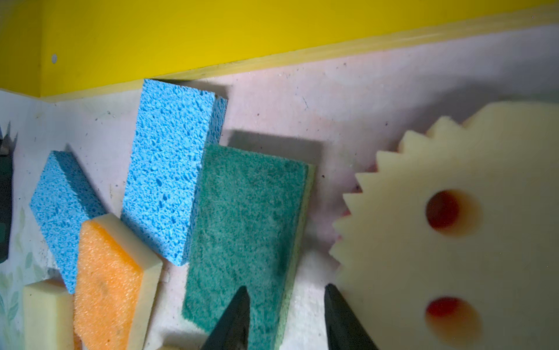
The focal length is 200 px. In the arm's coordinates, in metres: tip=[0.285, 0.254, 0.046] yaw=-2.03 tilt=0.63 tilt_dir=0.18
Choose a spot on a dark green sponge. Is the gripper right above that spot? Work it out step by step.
Dark green sponge: at (242, 218)
Going straight down, the gripper lands at: (298, 274)
Offset right in the image: about -0.030 m
Offset up in the image: about 0.032 m
Image right, in the arm's axes = (cos(yaw), sin(yaw)) = (cos(-2.03), sin(-2.03)) = (-0.443, -0.896)
Image up, in the arm's axes = (-sin(yaw), cos(yaw)) = (0.896, -0.443)
Move = offset right * image right + offset up * image up = -0.030 * (-0.443, -0.896) + 0.032 * (0.896, -0.443) = (0.042, 0.013) m
Goal = tip + move = (0.285, 0.254) + (0.042, 0.013) = (0.327, 0.267) m
Distance to move = sqrt(0.042^2 + 0.013^2) = 0.044 m
Lined up (within 0.02 m)? 0.044 >= 0.02, so no
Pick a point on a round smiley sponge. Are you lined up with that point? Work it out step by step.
Round smiley sponge: at (453, 242)
Going straight down, the gripper lands at: (298, 274)
Offset right in the image: about 0.065 m
Offset up in the image: about 0.031 m
Image right, in the arm's axes = (cos(yaw), sin(yaw)) = (cos(-2.03), sin(-2.03)) = (-0.443, -0.896)
Image up, in the arm's axes = (-sin(yaw), cos(yaw)) = (0.896, -0.443)
Move = offset right * image right + offset up * image up = 0.065 * (-0.443, -0.896) + 0.031 * (0.896, -0.443) = (-0.001, -0.072) m
Goal = tip + move = (0.285, 0.254) + (-0.001, -0.072) = (0.284, 0.182) m
Distance to move = sqrt((-0.001)^2 + (-0.072)^2) = 0.072 m
Lined up (within 0.02 m)? 0.072 >= 0.02, so no
